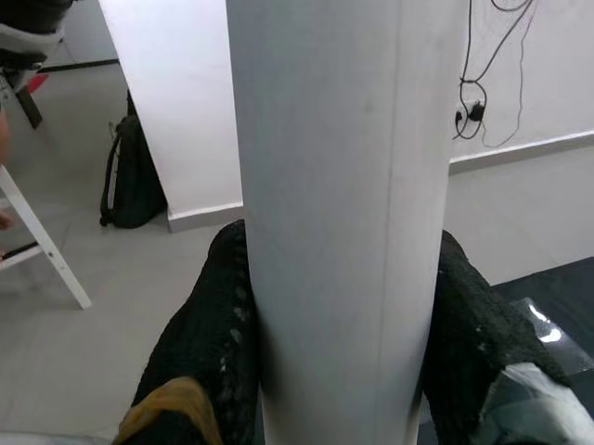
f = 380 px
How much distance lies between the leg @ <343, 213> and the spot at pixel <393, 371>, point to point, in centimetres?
3.1
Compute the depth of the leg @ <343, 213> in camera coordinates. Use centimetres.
5.5
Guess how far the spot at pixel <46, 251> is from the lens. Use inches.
36.3
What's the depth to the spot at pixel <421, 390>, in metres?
0.074
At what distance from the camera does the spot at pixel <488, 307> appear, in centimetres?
6.2
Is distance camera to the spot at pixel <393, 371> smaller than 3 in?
Yes
